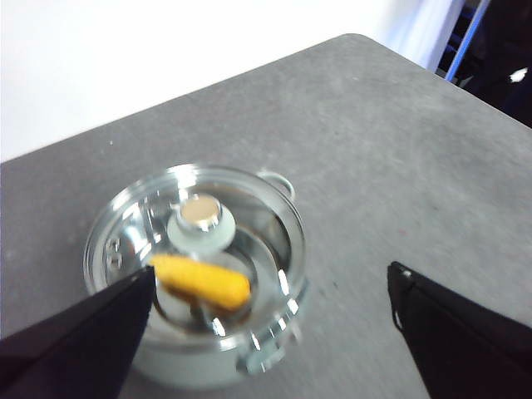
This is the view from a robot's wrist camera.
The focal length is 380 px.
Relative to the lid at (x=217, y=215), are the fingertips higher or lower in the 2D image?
Lower.

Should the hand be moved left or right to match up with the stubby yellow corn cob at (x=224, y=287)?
Left.

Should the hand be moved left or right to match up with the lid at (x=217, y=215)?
Left.

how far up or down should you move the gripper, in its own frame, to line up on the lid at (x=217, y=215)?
Down: 7.6 cm.

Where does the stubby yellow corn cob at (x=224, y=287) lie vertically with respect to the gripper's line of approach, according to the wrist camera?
Down: 18.0 cm.

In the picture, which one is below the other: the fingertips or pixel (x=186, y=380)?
Pixel (x=186, y=380).

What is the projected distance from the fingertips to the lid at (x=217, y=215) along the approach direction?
23.5 cm.

